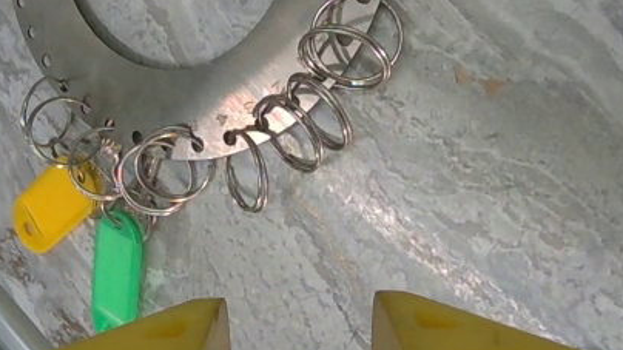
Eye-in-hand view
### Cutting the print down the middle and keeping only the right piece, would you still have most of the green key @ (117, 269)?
no

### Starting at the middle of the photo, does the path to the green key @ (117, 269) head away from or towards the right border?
away from

